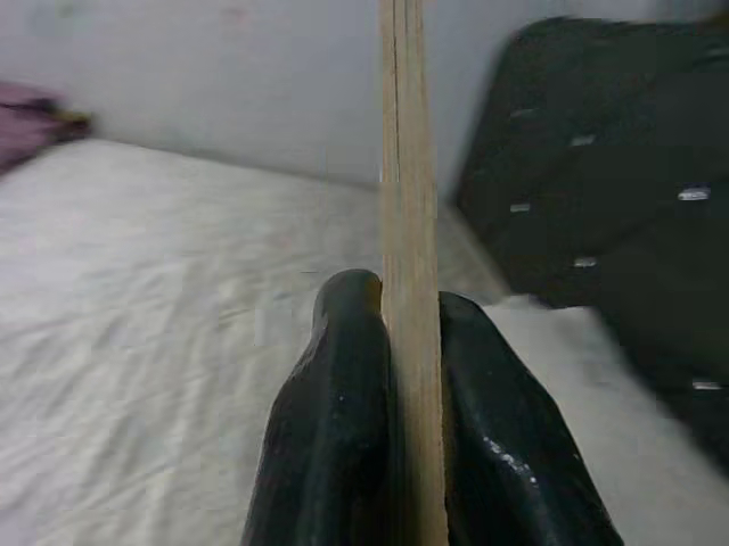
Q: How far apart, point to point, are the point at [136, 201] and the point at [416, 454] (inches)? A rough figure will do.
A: approx 43 in
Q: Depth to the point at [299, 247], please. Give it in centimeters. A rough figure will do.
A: Depth: 98 cm.
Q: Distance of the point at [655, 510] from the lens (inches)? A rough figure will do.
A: Maybe 15 in.
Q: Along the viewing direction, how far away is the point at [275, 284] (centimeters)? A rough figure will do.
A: I'd estimate 85 cm.
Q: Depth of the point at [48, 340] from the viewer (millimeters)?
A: Around 617 mm.
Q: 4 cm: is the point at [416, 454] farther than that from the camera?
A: yes
